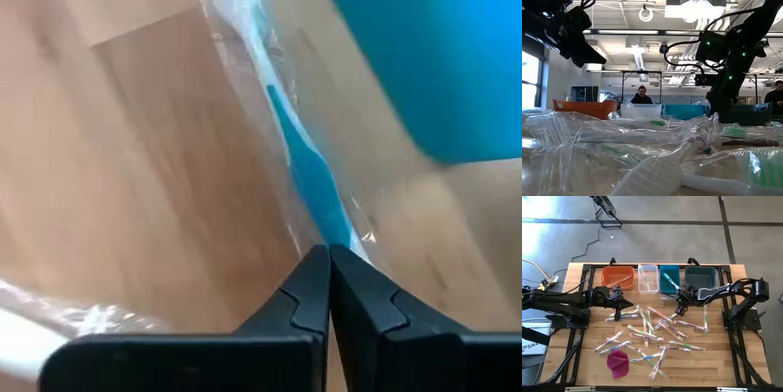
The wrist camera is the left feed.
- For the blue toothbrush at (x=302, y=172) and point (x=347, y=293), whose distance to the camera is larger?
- The blue toothbrush at (x=302, y=172)
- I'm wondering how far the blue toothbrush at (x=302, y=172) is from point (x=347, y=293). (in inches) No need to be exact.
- Roughly 2 in
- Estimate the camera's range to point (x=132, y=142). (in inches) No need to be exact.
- Roughly 5 in
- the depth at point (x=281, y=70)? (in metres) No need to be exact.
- Roughly 0.12 m
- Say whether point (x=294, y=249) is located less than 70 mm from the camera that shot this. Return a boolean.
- False
